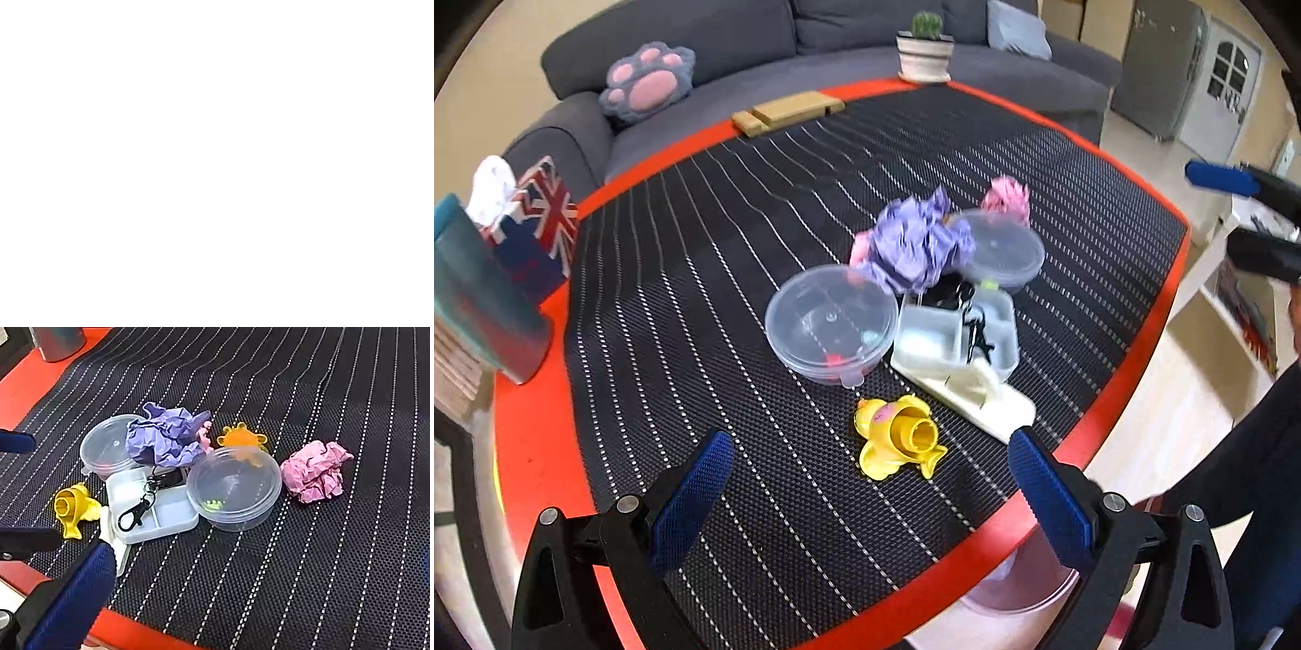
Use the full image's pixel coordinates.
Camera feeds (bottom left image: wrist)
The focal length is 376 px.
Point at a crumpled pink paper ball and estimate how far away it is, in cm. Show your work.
Location: (317, 471)
Endpoints: (282, 477), (342, 466)
Size in the image = sqrt((342 - 282)^2 + (477 - 466)^2) = 61 px
Real size ≈ 3.9 cm
Distance = focal length * real size / size in the image = 376 * 3.9 / 61 = 24.0 cm
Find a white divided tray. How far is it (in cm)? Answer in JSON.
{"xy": [159, 507], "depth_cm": 23.3}
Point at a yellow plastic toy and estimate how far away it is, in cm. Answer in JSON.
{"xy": [75, 509], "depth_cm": 23.3}
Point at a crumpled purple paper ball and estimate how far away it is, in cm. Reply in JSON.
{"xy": [167, 441], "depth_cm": 23.1}
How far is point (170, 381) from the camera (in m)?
0.349
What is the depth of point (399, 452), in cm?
26.9
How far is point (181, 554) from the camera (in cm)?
22.3
